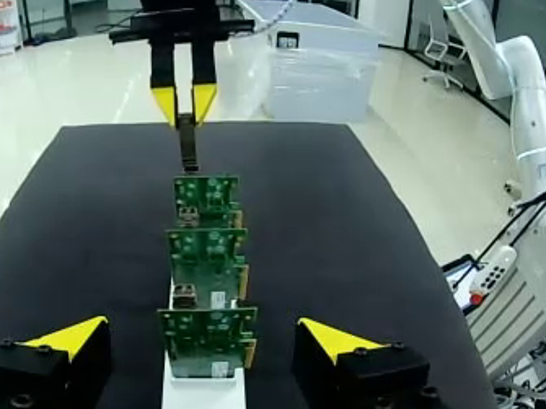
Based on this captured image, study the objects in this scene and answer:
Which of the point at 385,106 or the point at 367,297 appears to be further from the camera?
the point at 385,106

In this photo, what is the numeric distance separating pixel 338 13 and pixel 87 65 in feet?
9.634

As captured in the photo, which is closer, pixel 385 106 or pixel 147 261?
pixel 147 261

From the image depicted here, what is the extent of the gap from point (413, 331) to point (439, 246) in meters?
1.483

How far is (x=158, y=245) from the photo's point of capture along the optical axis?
453 millimetres

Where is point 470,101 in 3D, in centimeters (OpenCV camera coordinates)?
(264.9, -128.9, 383.7)

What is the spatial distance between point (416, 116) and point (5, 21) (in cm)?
606.0

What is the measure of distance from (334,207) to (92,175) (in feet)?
1.424

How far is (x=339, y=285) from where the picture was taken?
0.434m

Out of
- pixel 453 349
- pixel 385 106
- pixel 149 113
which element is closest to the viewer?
pixel 453 349

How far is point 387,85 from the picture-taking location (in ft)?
12.170

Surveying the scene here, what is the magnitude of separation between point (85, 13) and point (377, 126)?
4737 millimetres

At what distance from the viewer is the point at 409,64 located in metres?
4.771

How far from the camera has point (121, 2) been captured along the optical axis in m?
4.339

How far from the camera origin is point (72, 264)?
39.7 cm

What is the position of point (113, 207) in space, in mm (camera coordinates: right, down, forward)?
(-251, 6, 500)

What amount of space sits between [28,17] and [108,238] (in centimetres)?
598.3

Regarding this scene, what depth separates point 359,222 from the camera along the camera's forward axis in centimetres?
54.0

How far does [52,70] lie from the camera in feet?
10.972

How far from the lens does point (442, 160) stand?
2.437 meters

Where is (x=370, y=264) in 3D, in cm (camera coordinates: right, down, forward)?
(14.0, 8.5, 47.0)

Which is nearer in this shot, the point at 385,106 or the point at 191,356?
the point at 191,356

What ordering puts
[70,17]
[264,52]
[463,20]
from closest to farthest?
[463,20], [264,52], [70,17]
